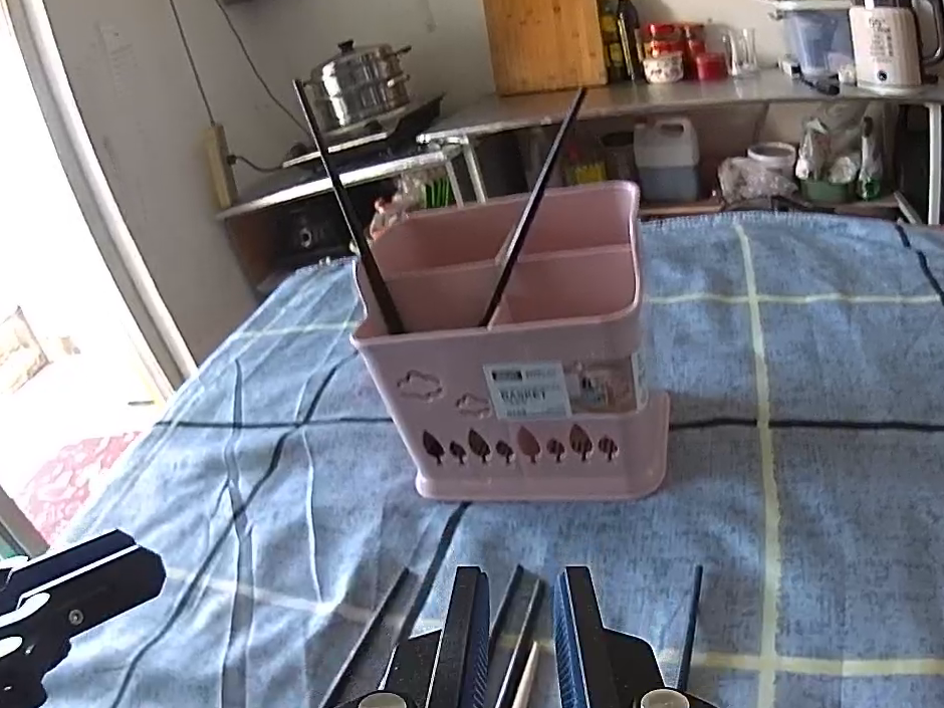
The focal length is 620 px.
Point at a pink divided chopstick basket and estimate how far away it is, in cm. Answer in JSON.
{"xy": [528, 408], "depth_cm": 30.4}
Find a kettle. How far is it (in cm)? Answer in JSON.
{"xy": [885, 27], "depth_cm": 81.0}
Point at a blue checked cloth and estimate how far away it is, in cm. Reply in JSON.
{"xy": [919, 544], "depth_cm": 24.4}
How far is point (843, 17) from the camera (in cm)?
97.1
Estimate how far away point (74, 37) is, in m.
0.94
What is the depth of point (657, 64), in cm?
127.0
